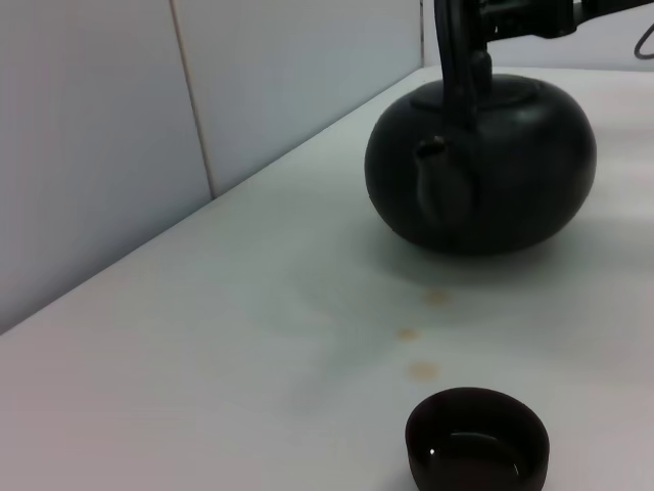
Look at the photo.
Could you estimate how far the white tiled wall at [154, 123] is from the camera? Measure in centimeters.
about 44.3 centimetres
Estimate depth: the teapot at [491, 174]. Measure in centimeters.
about 32.1 centimetres
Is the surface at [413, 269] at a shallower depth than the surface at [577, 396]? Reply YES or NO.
NO
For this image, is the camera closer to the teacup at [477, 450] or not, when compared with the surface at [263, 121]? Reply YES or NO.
YES
